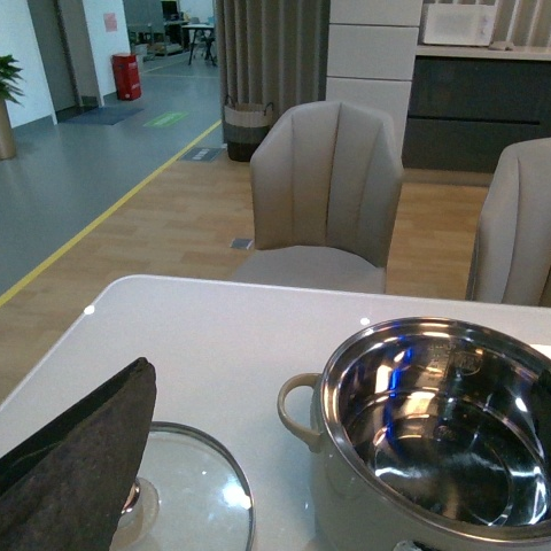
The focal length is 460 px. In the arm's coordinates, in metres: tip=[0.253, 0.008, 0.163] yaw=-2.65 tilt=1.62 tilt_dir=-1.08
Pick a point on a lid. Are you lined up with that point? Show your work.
Lid: pixel (194, 476)
Where the gripper would land if it went straight down: below the picture
Error right in the picture ~ -0.111 m
Error up in the picture ~ 0.251 m
Picture right, in the arm's axes = (cos(yaw), sin(yaw)) = (cos(-2.65), sin(-2.65)) = (-0.882, -0.472)
Picture up, in the arm's axes = (-sin(yaw), cos(yaw)) = (0.472, -0.882)
Move = error right * picture right + error up * picture up = -0.111 * (-0.882, -0.472) + 0.251 * (0.472, -0.882) = (0.216, -0.169) m
Target = tip + move = (0.253, 0.008) + (0.216, -0.169) = (0.469, -0.161) m
Distance to move = sqrt(0.216**2 + (-0.169)**2) = 0.274 m
Lined up (within 0.02 m)? 0.274 >= 0.02, so no
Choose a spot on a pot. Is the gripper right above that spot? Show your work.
Pot: pixel (421, 439)
Where the gripper would land if it went straight down: below the picture
Error right in the picture ~ 0.122 m
Error up in the picture ~ 0.260 m
Picture right, in the arm's axes = (cos(yaw), sin(yaw)) = (cos(-2.65), sin(-2.65)) = (-0.882, -0.472)
Picture up, in the arm's axes = (-sin(yaw), cos(yaw)) = (0.472, -0.882)
Move = error right * picture right + error up * picture up = 0.122 * (-0.882, -0.472) + 0.260 * (0.472, -0.882) = (0.015, -0.287) m
Target = tip + move = (0.253, 0.008) + (0.015, -0.287) = (0.268, -0.279) m
Distance to move = sqrt(0.015**2 + (-0.287)**2) = 0.287 m
Lined up (within 0.02 m)? 0.287 >= 0.02, so no
